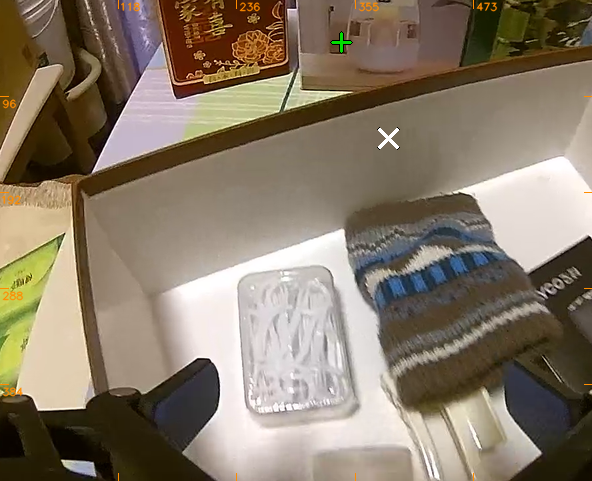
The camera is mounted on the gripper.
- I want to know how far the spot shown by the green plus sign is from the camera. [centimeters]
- 37.1cm
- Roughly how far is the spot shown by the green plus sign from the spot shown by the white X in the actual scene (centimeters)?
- 14.2cm
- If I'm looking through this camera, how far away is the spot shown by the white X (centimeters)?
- 27.2cm
